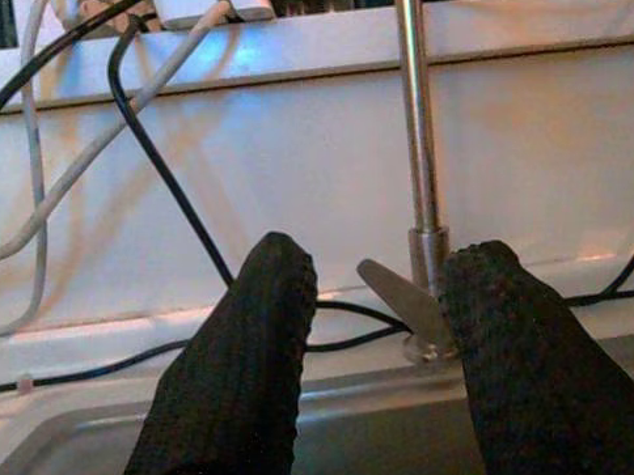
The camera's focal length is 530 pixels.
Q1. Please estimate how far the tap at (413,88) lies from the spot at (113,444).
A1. 28.0 centimetres

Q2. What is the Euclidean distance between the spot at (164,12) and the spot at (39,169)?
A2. 12.7 centimetres

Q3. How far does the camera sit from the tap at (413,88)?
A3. 31.8 centimetres

